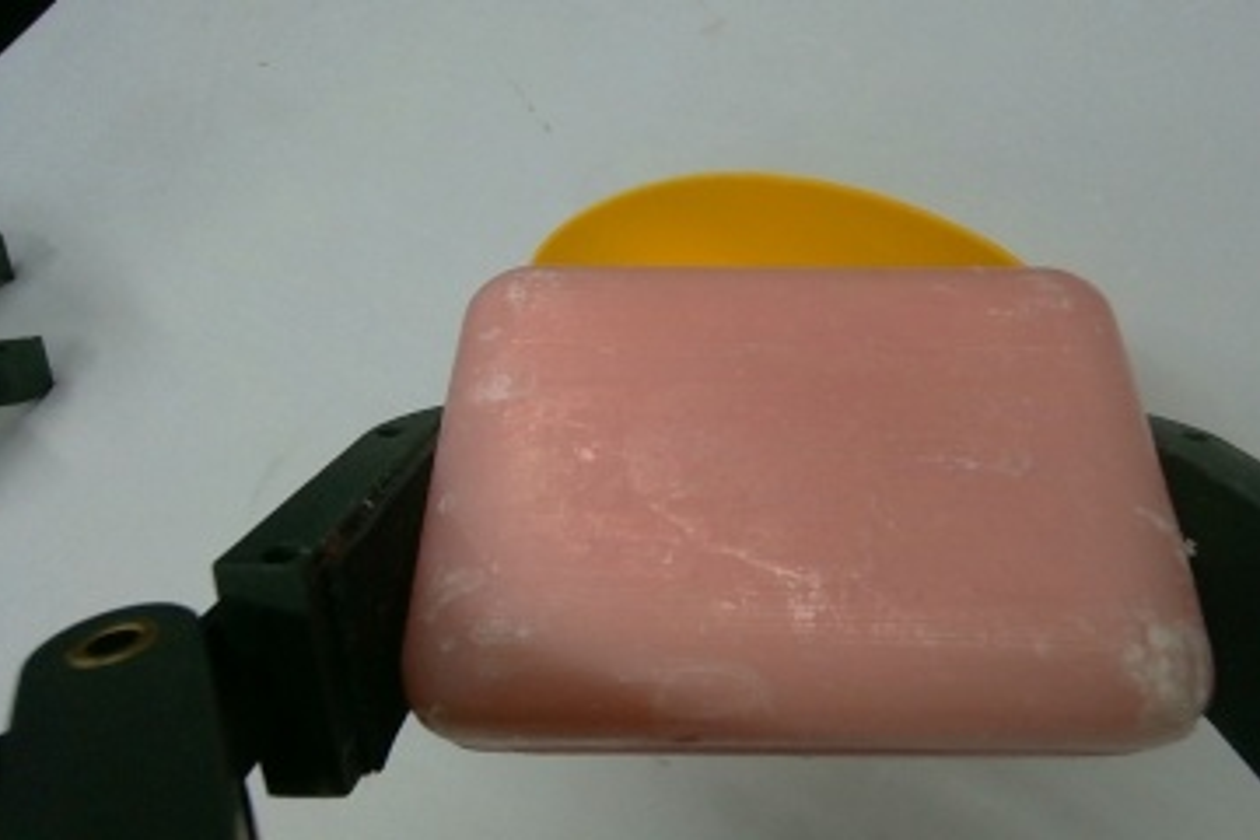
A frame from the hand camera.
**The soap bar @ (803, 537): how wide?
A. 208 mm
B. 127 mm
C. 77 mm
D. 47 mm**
D

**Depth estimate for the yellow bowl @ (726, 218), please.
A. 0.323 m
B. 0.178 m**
B

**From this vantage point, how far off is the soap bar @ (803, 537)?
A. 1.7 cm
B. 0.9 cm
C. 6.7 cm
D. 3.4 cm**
C

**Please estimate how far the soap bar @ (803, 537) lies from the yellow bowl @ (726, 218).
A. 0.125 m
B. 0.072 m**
A

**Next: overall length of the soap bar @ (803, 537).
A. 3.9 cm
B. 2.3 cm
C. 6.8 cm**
C

